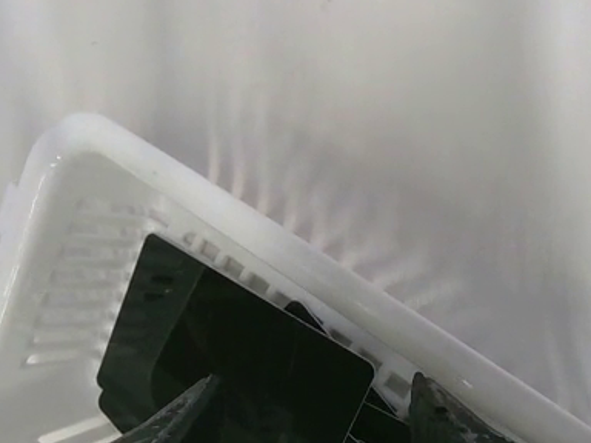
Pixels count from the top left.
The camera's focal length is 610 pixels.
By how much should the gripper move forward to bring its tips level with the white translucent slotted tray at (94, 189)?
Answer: 52 millimetres
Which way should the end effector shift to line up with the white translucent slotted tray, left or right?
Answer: left
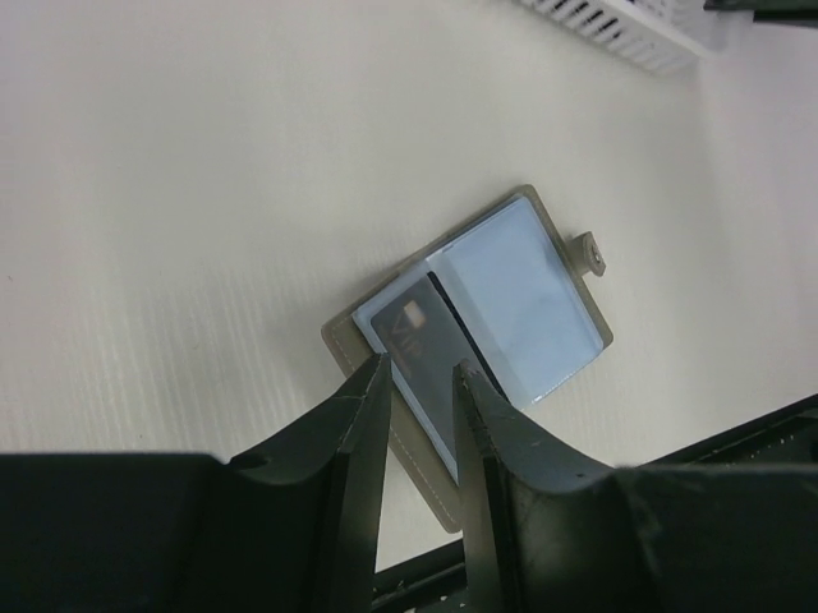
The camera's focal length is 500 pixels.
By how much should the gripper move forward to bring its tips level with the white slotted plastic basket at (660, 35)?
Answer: 214 millimetres
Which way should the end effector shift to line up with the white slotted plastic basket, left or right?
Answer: right
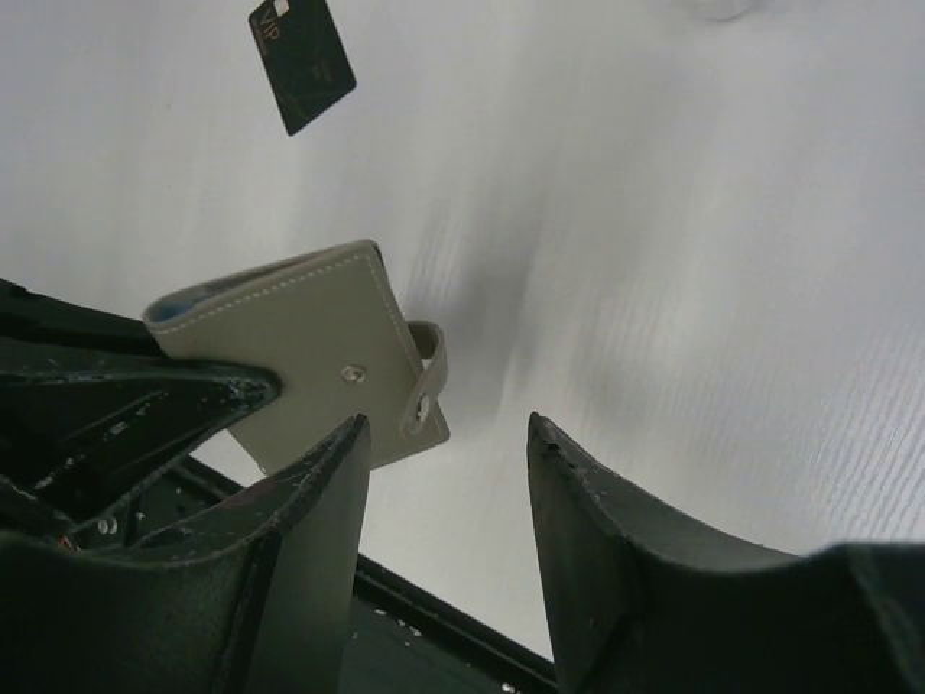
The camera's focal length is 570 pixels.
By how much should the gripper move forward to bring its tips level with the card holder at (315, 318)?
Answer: 48 millimetres
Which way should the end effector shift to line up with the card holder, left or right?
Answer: left
